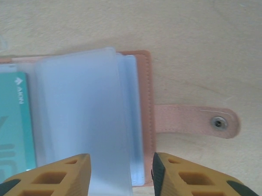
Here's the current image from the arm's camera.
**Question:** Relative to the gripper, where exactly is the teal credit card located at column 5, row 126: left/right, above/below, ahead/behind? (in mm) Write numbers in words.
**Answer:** Eighty-four millimetres left, zero millimetres up, thirty millimetres forward.

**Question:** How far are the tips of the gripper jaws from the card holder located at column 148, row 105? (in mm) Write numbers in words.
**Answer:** Fifty-one millimetres.

